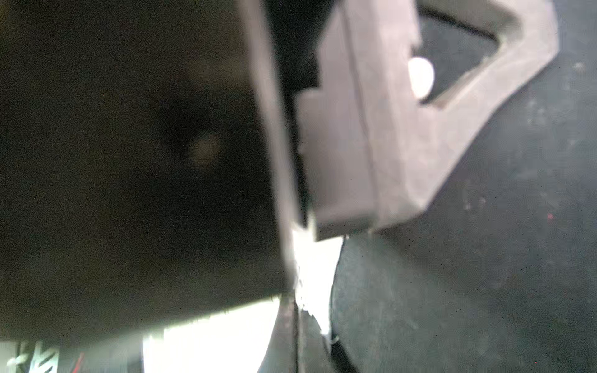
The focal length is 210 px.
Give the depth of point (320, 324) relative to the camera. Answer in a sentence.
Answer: The distance from the camera to point (320, 324) is 12.7 centimetres.
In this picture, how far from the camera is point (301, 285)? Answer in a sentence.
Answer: The picture puts point (301, 285) at a depth of 14.0 centimetres.
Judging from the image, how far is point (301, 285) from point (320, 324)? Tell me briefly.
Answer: Straight-line distance, point (301, 285) to point (320, 324): 2.4 centimetres.
